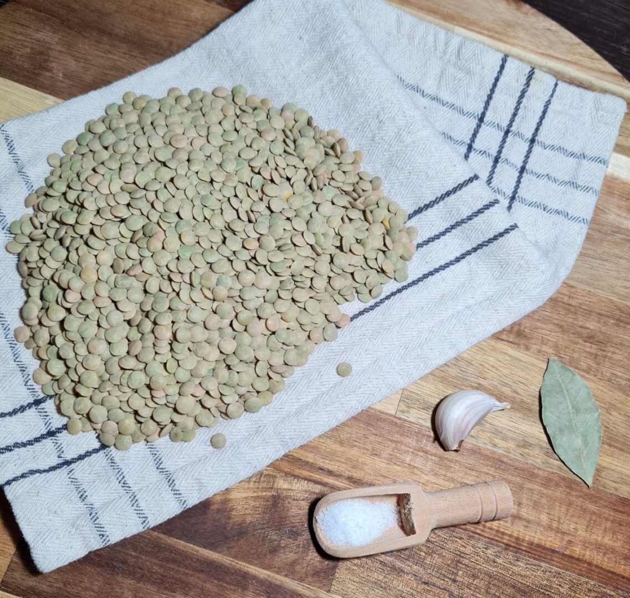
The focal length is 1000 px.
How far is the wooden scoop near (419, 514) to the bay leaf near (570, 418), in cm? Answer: around 8.4 centimeters
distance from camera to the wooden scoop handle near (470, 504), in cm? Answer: around 42.0 centimeters
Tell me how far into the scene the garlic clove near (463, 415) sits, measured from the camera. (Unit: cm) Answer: around 42.9 centimeters
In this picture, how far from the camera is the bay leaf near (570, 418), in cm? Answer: around 44.1 centimeters
